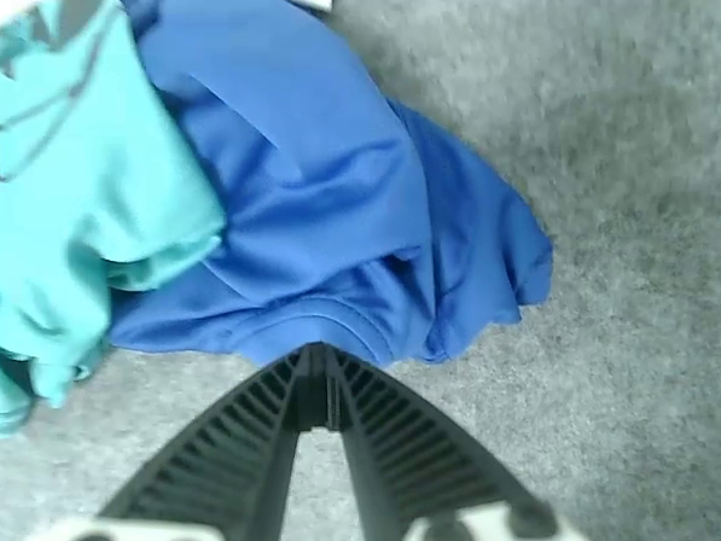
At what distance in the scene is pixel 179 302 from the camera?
0.810ft

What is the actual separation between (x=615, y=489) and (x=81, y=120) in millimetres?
250

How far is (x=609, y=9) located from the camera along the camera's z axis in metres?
0.220

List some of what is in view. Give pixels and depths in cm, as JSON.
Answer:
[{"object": "teal shirt", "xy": [82, 205], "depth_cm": 19.4}, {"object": "crumpled blue shirt", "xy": [336, 205], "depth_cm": 21.1}]

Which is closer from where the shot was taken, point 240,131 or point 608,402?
point 240,131

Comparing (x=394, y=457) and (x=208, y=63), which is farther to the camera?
(x=208, y=63)

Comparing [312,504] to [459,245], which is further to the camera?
[312,504]

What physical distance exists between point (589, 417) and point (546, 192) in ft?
0.311

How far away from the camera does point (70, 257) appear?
0.207m

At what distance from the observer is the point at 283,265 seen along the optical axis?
8.92 inches

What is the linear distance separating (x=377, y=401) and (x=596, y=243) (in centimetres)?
15.3

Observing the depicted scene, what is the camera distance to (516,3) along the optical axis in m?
0.227

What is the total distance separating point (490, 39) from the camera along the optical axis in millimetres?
229

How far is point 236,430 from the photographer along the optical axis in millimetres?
99

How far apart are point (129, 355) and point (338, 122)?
0.166 meters

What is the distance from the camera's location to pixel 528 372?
233 millimetres

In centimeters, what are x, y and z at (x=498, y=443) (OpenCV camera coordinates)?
(5.9, 7.4, 23.5)

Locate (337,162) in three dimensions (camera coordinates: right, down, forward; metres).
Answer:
(-0.008, -0.039, 0.197)
